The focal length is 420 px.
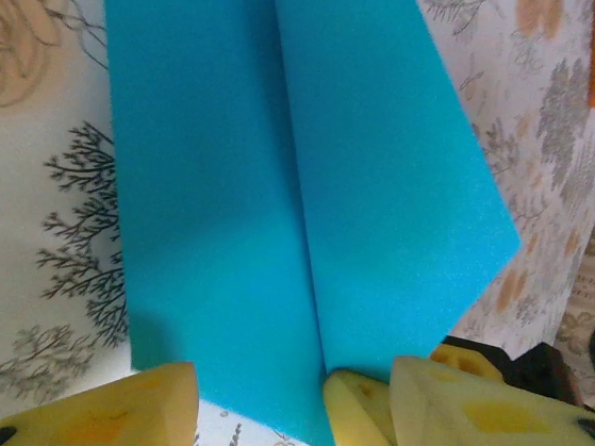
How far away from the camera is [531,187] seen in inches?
12.35

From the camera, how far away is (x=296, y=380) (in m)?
0.144

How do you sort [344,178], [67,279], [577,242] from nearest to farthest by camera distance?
[67,279] < [344,178] < [577,242]

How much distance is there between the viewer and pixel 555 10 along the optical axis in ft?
0.825

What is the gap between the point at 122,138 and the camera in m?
0.083

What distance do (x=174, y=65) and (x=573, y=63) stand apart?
1.086 feet

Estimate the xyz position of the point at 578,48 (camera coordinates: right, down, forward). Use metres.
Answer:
(0.206, -0.128, 0.308)

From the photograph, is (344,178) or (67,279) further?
(344,178)

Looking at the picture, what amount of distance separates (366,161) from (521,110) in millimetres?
201

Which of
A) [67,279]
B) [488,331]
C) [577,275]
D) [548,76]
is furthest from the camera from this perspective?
[577,275]

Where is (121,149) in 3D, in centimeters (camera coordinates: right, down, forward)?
(-3.6, -1.5, 8.3)

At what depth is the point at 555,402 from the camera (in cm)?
7.0

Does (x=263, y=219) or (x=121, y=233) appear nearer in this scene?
(x=121, y=233)

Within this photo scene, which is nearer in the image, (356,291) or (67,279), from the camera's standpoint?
(67,279)

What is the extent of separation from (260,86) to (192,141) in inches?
0.91

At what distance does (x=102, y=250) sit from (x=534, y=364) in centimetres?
17.5

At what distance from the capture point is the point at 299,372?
0.472ft

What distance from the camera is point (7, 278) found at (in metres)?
0.076

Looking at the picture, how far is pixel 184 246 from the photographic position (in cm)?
9.8

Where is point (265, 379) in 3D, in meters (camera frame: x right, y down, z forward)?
(-0.010, 0.050, 0.132)

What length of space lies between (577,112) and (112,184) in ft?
1.298

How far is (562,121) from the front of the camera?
1.083 ft

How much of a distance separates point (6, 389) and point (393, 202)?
0.308 feet
